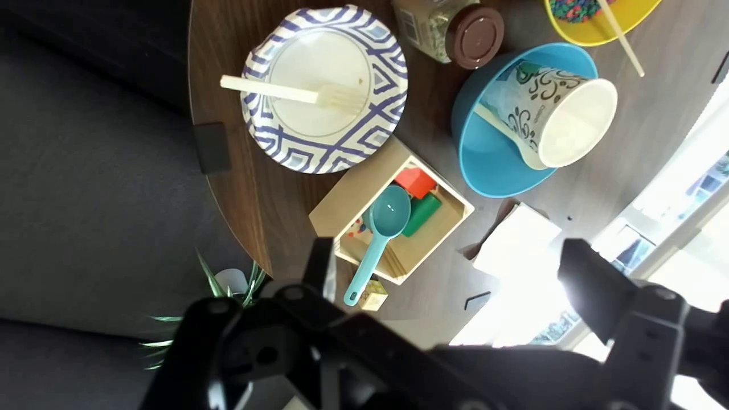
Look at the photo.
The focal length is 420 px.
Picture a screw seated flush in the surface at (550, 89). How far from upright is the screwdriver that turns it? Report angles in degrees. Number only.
85
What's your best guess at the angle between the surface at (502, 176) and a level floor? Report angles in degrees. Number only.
72
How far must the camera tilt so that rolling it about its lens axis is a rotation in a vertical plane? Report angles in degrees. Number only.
47
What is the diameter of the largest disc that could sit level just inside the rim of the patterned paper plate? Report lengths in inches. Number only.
5
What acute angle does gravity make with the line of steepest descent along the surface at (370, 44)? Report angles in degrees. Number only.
28
